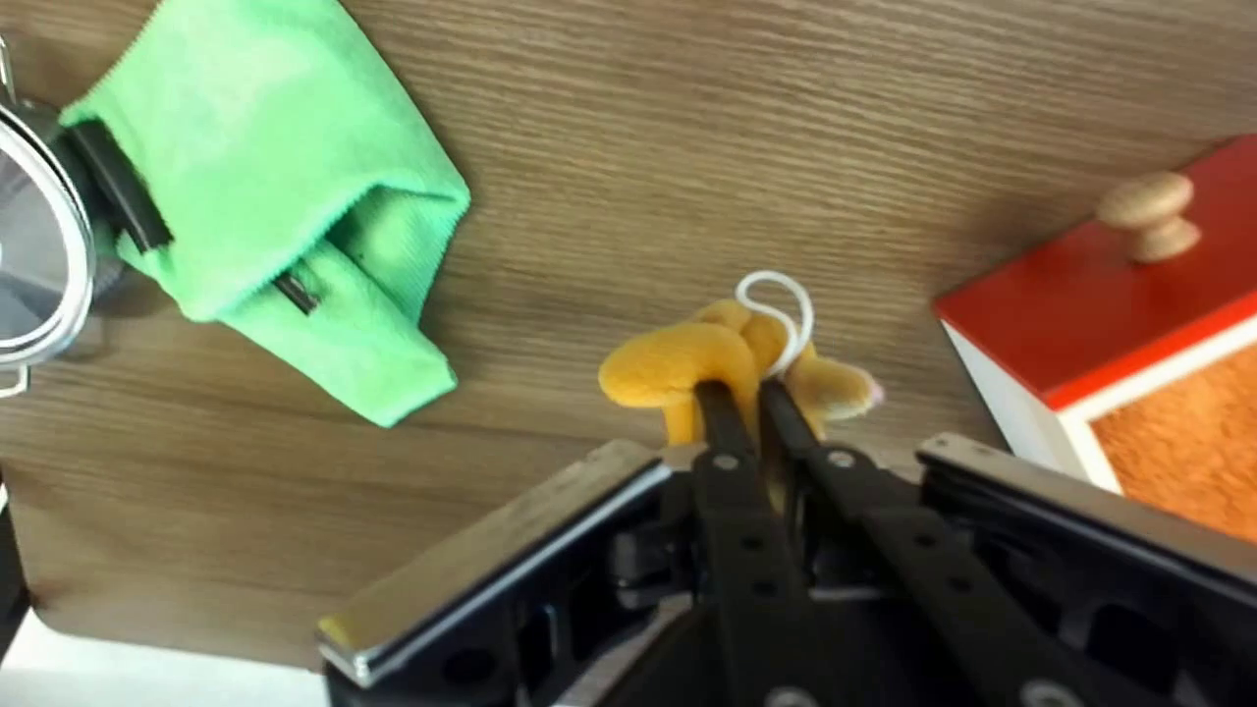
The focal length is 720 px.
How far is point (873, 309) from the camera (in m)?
0.274
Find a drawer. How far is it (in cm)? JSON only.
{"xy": [1061, 304], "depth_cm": 23.0}
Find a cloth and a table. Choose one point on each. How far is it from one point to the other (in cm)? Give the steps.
Cloth: pixel (256, 167), depth ≈ 25.3 cm
Table: pixel (589, 177), depth ≈ 26.1 cm
Offset in the image plane ≈ 11.7 cm
Depth offset = 26.1 - 25.3 = 0.8 cm
Total distance = sqrt(offset in the image plane^2 + depth offset^2) = sqrt(11.7^2 + 0.8^2) = 11.7 cm
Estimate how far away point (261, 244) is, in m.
0.255
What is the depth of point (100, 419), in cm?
31.6
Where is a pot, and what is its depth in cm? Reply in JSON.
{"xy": [39, 246], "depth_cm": 26.2}
